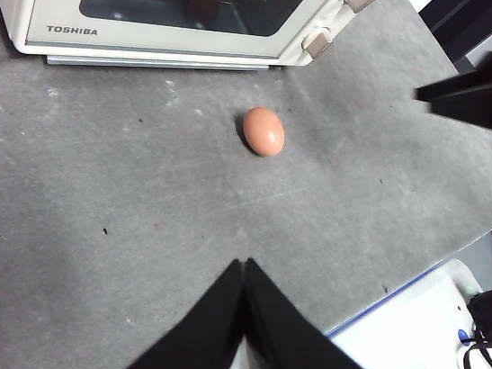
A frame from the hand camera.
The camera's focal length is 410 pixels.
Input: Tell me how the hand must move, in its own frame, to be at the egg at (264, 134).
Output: 0.9 inches right, 2.0 inches down, 13.2 inches forward.
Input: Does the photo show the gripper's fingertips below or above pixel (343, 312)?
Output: Above.
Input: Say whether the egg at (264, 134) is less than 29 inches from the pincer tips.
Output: Yes.
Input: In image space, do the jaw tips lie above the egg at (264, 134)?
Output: No.
